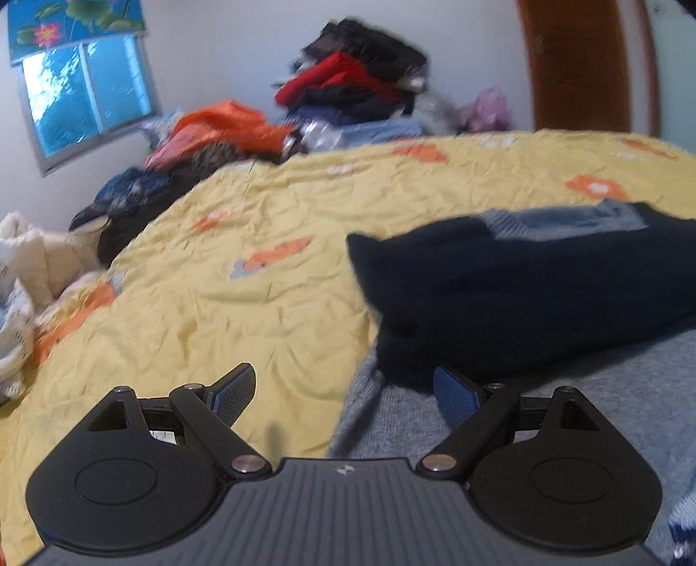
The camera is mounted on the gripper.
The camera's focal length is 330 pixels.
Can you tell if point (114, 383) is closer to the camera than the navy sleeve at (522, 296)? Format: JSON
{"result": false}
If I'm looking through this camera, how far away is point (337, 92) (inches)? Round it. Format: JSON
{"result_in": 58}
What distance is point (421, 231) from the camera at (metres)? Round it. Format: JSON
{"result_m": 0.29}
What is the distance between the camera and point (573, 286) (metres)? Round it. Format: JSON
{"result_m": 0.17}
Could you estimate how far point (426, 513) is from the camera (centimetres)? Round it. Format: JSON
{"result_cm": 5}
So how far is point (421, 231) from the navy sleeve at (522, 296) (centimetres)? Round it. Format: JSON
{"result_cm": 13}
